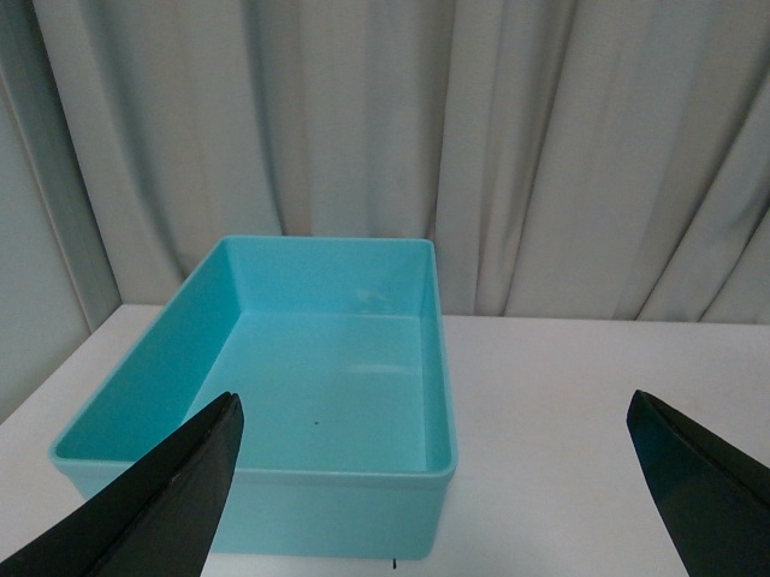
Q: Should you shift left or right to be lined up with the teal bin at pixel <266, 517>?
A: left
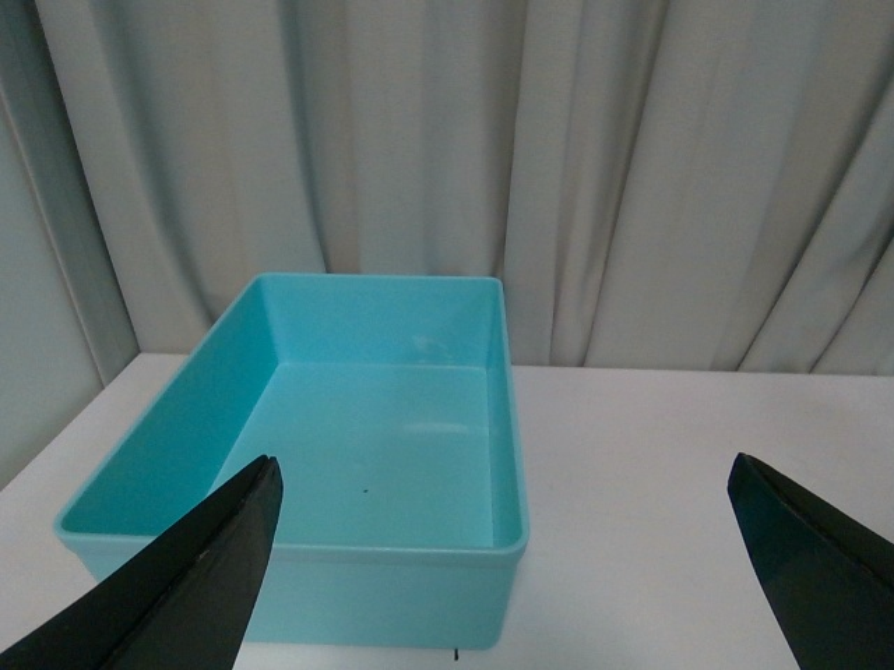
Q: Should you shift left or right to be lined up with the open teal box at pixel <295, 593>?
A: left
